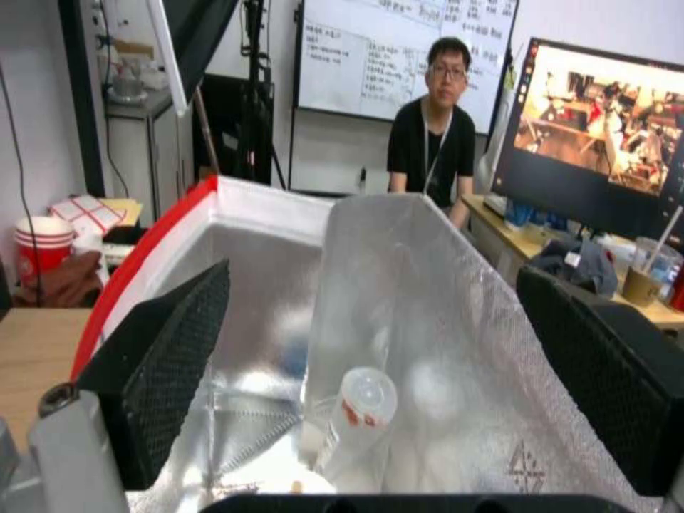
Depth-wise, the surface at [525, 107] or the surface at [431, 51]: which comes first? the surface at [525, 107]
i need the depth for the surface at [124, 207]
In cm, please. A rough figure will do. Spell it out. one hundred twelve centimetres
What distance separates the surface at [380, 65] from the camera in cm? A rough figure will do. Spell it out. two hundred twenty-six centimetres
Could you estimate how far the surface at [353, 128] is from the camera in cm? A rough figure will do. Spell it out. two hundred fifty-eight centimetres
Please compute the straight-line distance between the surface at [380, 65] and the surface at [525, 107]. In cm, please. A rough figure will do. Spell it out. one hundred thirty-four centimetres
